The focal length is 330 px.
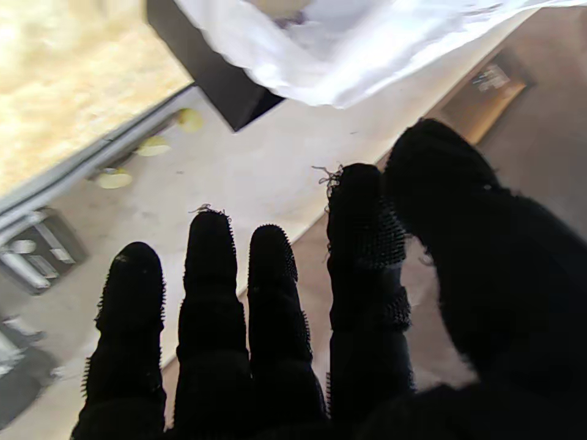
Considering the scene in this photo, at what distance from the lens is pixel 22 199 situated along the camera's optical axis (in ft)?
1.604

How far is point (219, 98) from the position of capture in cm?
33.0

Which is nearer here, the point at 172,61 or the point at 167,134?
the point at 172,61

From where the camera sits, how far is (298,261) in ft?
1.823

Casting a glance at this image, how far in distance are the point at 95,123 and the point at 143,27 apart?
0.165 metres

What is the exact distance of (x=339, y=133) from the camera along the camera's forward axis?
0.637 m

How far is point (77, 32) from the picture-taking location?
293 millimetres

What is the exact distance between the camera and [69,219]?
0.508 metres

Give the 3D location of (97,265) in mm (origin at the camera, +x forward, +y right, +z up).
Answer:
(501, -291, -68)

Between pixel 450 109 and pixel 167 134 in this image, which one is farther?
pixel 450 109

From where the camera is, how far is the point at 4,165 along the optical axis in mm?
388

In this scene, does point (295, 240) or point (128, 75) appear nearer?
point (128, 75)

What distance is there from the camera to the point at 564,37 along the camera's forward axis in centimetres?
89.5

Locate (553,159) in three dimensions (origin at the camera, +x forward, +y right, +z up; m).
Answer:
(0.787, 0.627, 0.145)

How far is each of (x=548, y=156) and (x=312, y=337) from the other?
72.1 cm

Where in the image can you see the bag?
[350, 49]

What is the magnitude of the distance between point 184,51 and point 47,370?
462mm

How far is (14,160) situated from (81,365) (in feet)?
0.943
